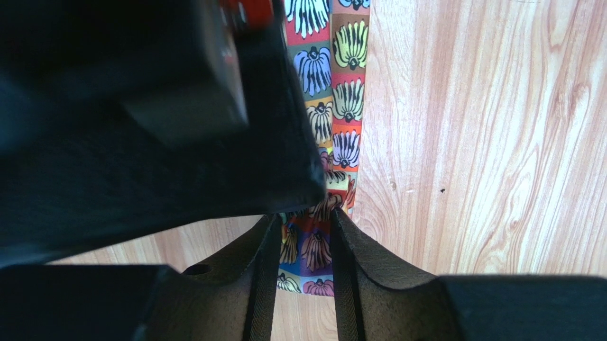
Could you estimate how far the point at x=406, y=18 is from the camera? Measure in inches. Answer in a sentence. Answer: I'd estimate 5.1 in.
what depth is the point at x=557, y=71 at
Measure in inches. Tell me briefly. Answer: Approximately 5.6 in.
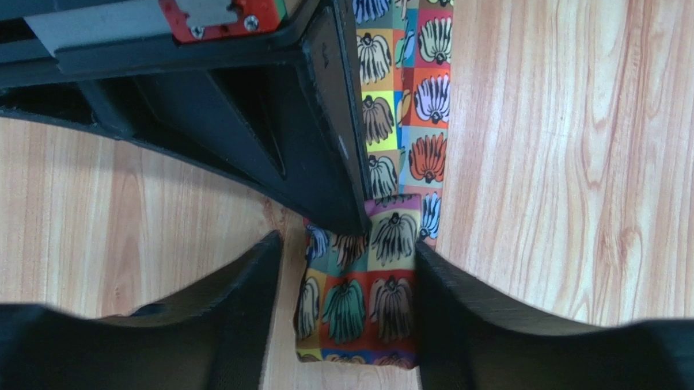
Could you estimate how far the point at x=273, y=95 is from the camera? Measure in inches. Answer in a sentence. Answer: I'd estimate 3.7 in.
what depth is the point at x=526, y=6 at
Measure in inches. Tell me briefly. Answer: Approximately 6.0 in.
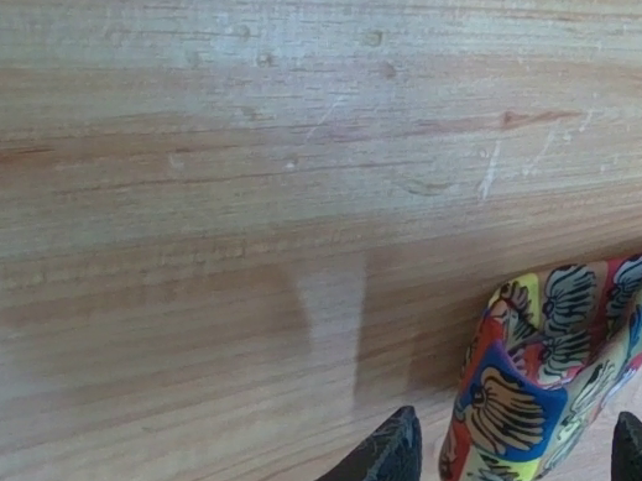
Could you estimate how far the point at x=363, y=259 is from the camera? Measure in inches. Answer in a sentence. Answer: I'd estimate 6.4 in.
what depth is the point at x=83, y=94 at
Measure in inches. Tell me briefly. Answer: Approximately 5.1 in.
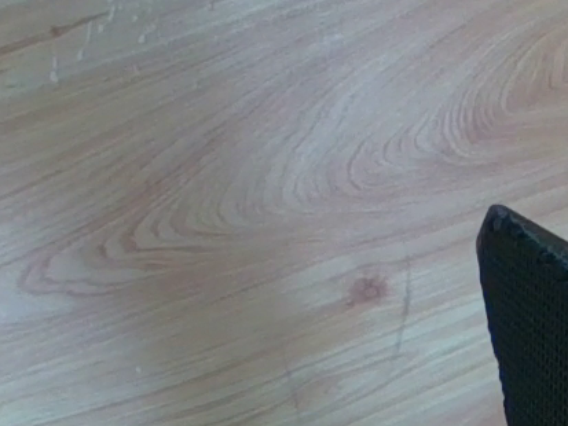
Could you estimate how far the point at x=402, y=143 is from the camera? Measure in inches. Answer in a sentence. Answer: I'd estimate 13.9 in.
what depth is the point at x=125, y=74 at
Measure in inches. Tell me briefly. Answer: Approximately 12.4 in.
